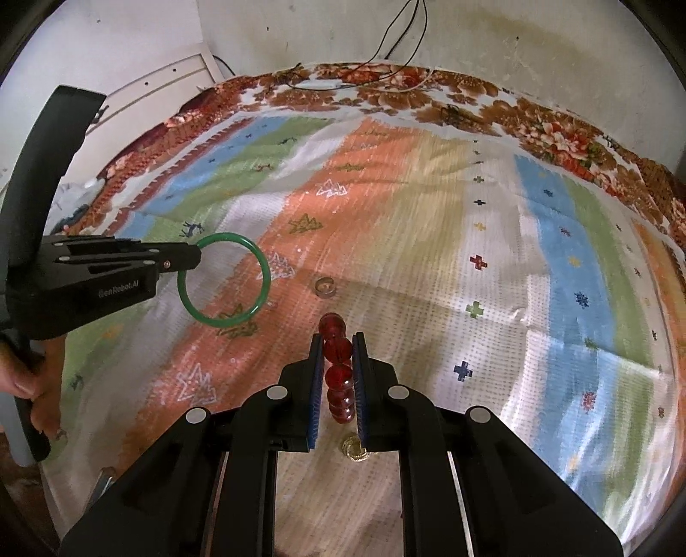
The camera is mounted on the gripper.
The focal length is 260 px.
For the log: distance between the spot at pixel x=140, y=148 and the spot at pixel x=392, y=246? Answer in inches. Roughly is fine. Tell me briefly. Close to 31 inches.
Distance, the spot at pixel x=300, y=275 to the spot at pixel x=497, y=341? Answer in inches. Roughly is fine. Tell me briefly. About 7 inches apart.
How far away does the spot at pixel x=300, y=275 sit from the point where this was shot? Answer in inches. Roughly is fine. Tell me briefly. 10 inches from the camera.
